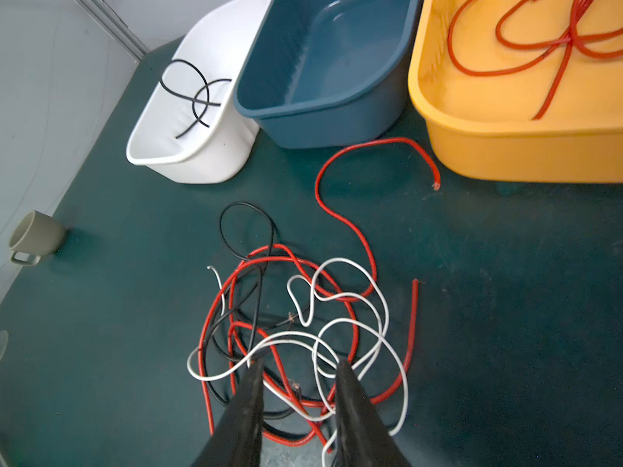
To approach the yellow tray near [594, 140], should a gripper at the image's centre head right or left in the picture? right
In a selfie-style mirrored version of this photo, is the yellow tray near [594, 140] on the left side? yes
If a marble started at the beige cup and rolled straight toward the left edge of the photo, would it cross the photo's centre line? no
